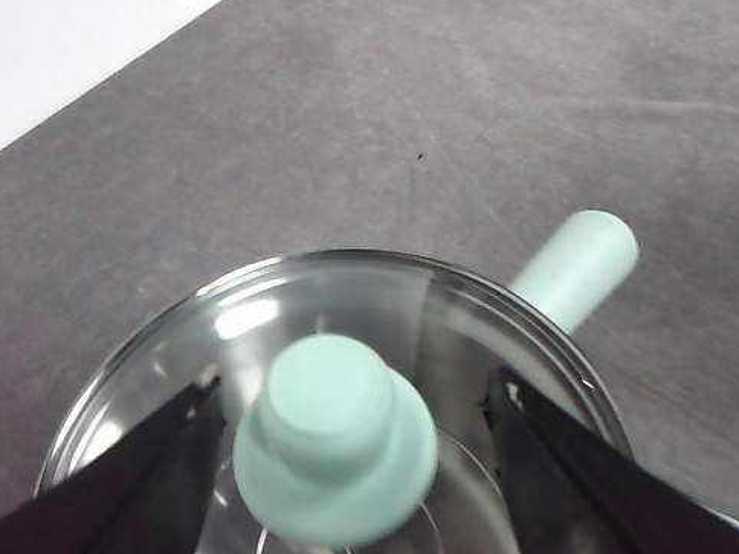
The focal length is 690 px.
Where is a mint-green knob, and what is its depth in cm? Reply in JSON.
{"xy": [335, 440], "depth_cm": 14.9}
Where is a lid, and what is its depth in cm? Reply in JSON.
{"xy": [440, 324], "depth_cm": 23.5}
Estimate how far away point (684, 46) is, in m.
0.580
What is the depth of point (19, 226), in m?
0.469
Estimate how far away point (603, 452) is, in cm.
8.9
